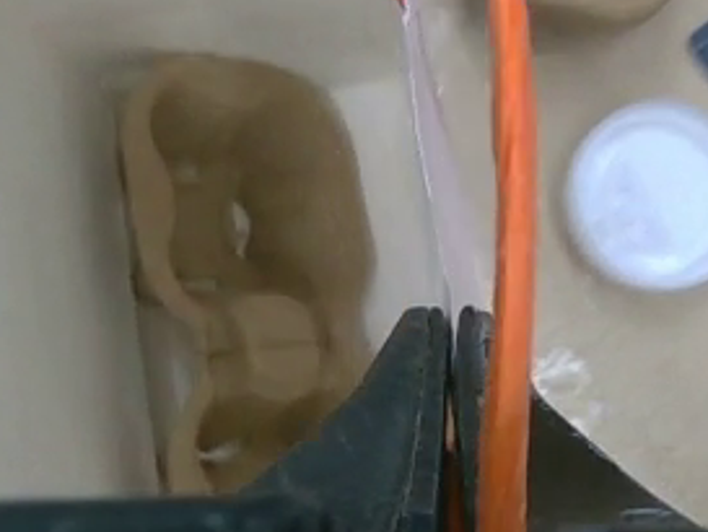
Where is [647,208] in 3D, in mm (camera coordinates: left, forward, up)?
(-145, 491, 28)

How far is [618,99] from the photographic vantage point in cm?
51.1

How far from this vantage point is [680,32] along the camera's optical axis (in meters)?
0.513

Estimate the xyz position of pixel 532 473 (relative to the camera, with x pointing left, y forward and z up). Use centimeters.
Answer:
(-1.5, 8.5, -1.7)

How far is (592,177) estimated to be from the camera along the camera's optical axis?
490 millimetres

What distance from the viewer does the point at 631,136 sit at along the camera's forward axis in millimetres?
492

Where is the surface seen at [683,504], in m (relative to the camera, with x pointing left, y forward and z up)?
(-0.164, 0.500, -0.119)

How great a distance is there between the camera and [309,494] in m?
0.082

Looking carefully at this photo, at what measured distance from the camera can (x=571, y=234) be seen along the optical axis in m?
0.507

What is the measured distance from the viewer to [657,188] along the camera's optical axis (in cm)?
49.2

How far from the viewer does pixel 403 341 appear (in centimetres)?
12.7

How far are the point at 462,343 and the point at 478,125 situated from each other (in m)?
0.395

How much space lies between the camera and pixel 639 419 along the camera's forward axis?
503mm
